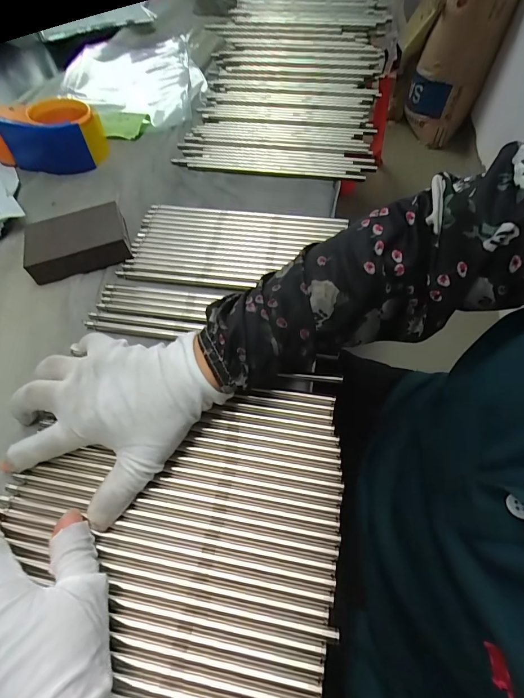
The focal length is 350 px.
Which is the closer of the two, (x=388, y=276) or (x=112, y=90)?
(x=388, y=276)

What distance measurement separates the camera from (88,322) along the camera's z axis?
1.050ft

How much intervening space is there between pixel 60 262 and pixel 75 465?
20.5cm

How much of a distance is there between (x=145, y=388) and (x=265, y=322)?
91 mm

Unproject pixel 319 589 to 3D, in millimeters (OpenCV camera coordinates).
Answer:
(34, 141, 203)

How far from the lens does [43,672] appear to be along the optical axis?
158mm

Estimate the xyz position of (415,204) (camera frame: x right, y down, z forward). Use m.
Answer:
(0.096, -0.090, 0.217)

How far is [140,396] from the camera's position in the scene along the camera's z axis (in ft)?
0.749

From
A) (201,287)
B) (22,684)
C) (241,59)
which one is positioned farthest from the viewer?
(241,59)

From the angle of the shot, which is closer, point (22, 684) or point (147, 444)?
point (22, 684)

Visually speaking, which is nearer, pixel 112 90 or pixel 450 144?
pixel 112 90

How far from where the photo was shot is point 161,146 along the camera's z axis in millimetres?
492

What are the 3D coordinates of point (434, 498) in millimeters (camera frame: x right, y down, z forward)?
(104, 90, 208)

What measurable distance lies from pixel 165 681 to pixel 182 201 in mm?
435

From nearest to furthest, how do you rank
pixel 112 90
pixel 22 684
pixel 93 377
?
pixel 22 684, pixel 93 377, pixel 112 90

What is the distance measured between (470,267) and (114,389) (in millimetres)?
233

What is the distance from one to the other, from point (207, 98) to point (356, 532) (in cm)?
64.8

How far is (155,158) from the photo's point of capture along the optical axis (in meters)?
0.475

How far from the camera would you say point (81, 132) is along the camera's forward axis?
435 millimetres

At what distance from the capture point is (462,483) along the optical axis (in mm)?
184

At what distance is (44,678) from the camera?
156 millimetres

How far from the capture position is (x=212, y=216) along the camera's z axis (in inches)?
15.37

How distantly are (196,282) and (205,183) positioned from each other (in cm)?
17.4
